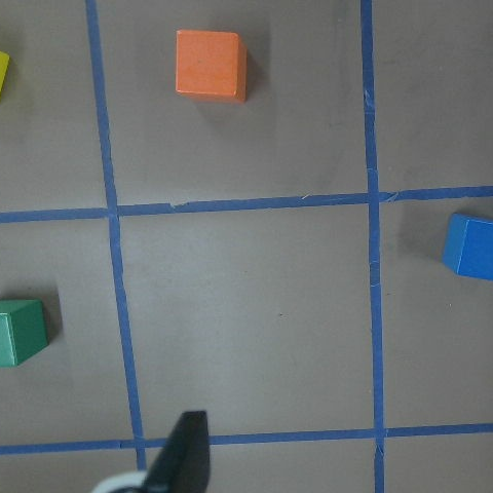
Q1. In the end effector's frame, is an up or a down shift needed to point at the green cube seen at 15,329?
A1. Down.

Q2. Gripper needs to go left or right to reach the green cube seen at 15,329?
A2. Left.

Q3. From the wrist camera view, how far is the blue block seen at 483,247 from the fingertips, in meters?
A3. 0.276 m.

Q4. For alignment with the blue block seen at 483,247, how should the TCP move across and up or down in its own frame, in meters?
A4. Right: 0.127 m, up: 0.031 m.

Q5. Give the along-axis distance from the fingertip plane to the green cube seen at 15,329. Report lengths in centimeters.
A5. 25.5 cm.

